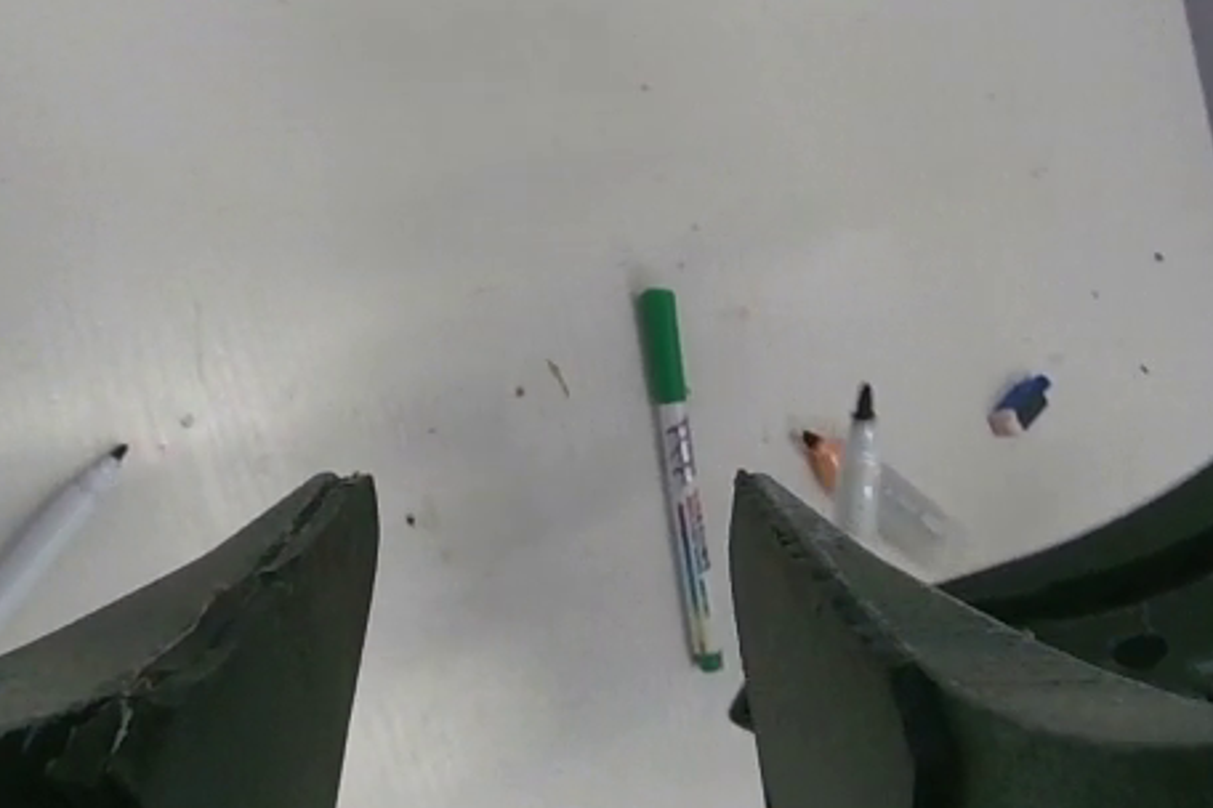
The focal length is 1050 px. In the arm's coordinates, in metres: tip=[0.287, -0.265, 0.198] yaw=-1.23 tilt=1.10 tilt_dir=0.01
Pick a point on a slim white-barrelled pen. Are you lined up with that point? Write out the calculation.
Slim white-barrelled pen: pixel (1, 591)
Spot straight below the gripper: (219, 497)
Gap right in the picture: about -0.056 m
Gap up in the picture: about -0.025 m
Picture right, in the arm's axes = (cos(yaw), sin(yaw)) = (cos(-1.23), sin(-1.23)) = (0.334, -0.942)
Picture up, in the arm's axes = (-sin(yaw), cos(yaw)) = (0.942, 0.334)
Move = gap right * picture right + gap up * picture up = -0.056 * (0.334, -0.942) + (-0.025) * (0.942, 0.334) = (-0.042, 0.044) m
New position = tip + move = (0.287, -0.265) + (-0.042, 0.044) = (0.245, -0.221) m
Length of the move = sqrt((-0.042)^2 + 0.044^2) = 0.061 m
Lined up (within 0.02 m)? 0.061 >= 0.02, so no
